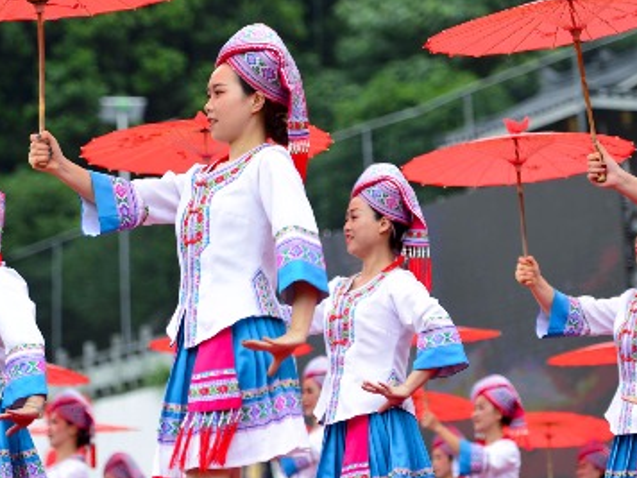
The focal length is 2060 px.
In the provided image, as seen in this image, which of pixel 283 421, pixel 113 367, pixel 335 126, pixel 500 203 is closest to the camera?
pixel 283 421

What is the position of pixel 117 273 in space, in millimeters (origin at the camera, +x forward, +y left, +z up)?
(20642, 2016, -342)

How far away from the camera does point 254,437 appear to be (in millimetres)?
6043

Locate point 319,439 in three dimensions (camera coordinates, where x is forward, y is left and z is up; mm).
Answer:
(10277, -4, -993)

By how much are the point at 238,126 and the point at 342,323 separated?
1.26 meters

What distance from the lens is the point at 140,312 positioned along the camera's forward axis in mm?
20430

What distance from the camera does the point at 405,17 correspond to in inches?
1345

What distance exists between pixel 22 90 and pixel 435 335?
29952 millimetres

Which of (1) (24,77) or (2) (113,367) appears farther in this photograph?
(1) (24,77)

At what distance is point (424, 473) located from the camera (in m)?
7.08

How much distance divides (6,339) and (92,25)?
28655 millimetres

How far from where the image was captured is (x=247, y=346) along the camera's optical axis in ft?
19.1

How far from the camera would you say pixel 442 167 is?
9168mm

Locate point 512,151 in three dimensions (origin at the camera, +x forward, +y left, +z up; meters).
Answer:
(8.88, -0.83, 0.38)

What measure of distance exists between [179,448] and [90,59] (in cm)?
2914

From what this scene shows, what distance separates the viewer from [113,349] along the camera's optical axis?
21019mm

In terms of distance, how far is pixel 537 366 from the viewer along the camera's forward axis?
14563 mm

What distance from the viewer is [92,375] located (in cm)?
2120

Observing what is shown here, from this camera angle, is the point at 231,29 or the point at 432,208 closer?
the point at 432,208

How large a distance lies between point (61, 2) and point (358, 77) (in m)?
27.8

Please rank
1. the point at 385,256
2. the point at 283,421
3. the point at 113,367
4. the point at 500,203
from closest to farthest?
the point at 283,421, the point at 385,256, the point at 500,203, the point at 113,367

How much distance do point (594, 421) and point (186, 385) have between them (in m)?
6.18

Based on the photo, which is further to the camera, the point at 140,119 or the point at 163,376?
the point at 140,119
